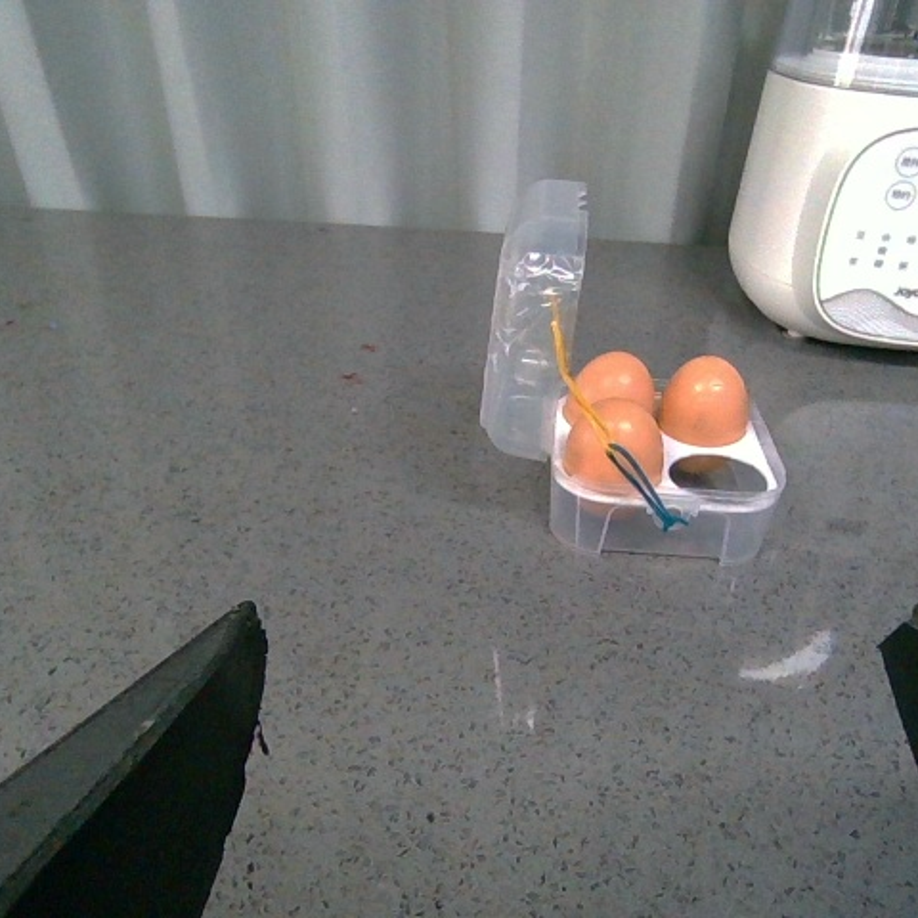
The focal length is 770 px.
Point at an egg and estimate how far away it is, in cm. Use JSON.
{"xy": [706, 406], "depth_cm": 34.5}
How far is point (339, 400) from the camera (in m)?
0.44
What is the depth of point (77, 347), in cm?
48.7
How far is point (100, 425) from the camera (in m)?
0.41
